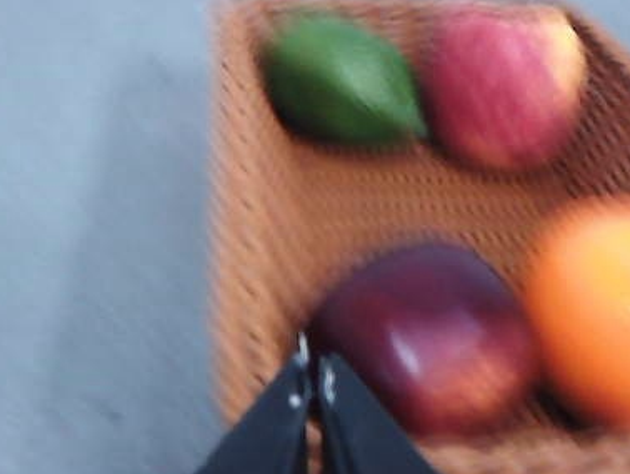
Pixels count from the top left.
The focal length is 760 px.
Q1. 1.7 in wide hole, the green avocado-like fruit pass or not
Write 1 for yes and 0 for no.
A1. 0

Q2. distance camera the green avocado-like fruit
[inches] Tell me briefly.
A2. Roughly 13.6 in.

